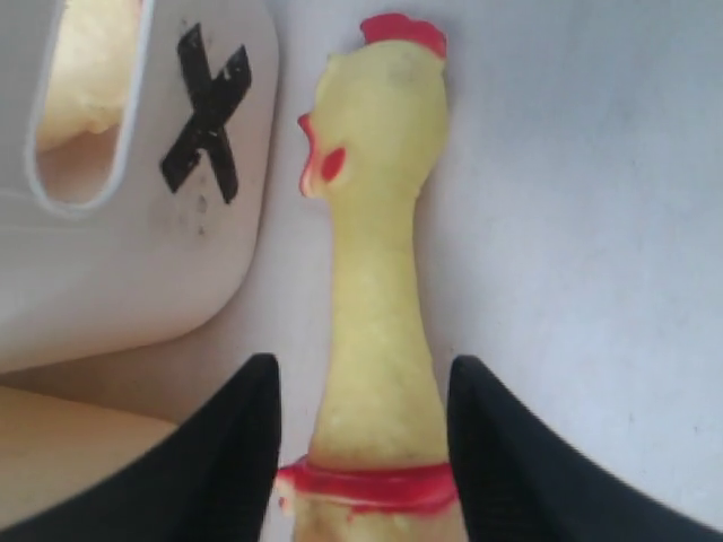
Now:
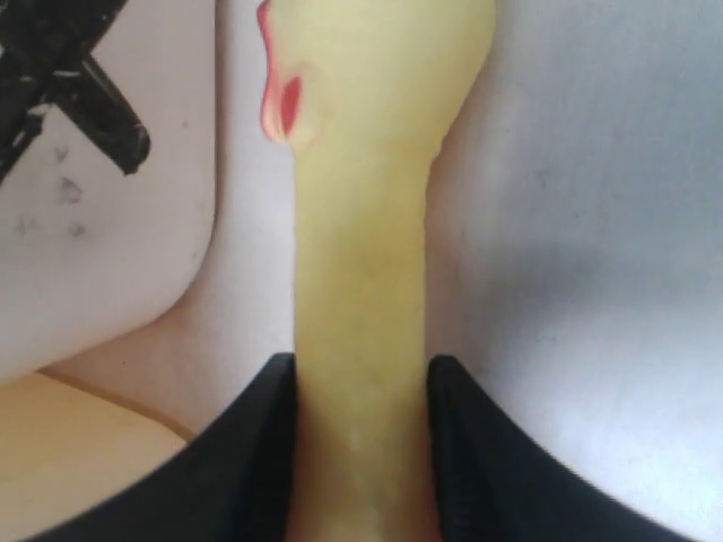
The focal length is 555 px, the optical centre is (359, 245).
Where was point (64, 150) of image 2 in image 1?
[204, 178]
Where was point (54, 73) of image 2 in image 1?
[208, 132]
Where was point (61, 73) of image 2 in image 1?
[211, 133]
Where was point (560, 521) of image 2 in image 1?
on the gripper
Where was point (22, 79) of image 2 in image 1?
[197, 131]
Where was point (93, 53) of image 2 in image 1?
[224, 125]
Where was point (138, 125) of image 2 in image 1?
[235, 173]
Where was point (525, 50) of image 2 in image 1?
[475, 154]
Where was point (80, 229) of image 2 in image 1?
[201, 231]
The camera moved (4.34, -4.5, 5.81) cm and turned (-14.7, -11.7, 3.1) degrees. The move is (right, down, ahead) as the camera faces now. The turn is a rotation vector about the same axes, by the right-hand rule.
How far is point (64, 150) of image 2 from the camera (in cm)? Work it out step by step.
Same point in image 1: (204, 178)
Lens distortion: small
Without the rotation = (204, 178) rotated by (14.7, 11.7, -3.1) degrees = (308, 36)
Shift in x = 308 - 64 = 244 px
Pixels from centre = 308 - 359 = -51 px
Depth = (focal length * move right - pixels from centre * move ahead) / shift = (555 * 4.34 - (-51) * 5.81) / 244 = (2408.7 - (-296.31)) / 244 = 2705.01 / 244 = 11.1 cm
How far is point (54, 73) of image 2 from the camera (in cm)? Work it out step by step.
Same point in image 1: (208, 132)
Lens distortion: small
Without the rotation = (208, 132) rotated by (14.7, 11.7, -3.1) degrees = (307, -15)
Shift in x = 307 - 54 = 253 px
Pixels from centre = 307 - 359 = -52 px
Depth = (focal length * move right - pixels from centre * move ahead) / shift = (555 * 4.34 - (-52) * 5.81) / 253 = (2408.7 - (-302.12)) / 253 = 2710.82 / 253 = 10.7 cm
